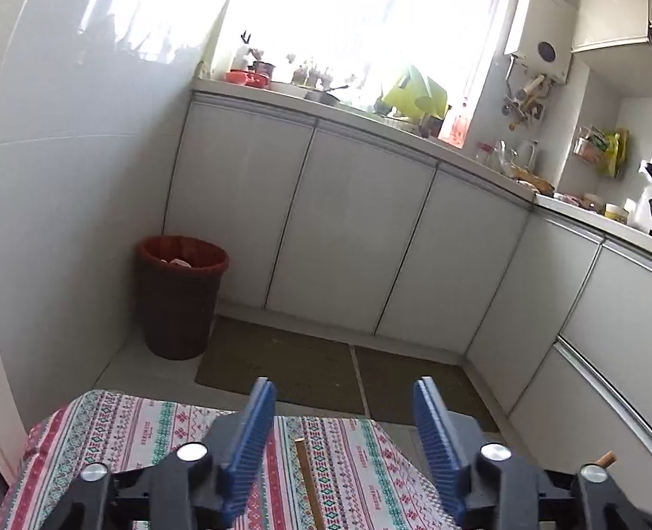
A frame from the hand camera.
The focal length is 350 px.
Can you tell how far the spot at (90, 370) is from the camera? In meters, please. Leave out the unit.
0.681
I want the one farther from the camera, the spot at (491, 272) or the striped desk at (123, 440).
spot at (491, 272)
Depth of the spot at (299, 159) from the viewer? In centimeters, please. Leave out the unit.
102.2
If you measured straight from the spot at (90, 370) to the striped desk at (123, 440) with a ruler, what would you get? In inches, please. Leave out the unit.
18.0
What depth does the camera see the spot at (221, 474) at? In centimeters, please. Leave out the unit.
6.9
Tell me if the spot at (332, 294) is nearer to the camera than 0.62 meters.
no
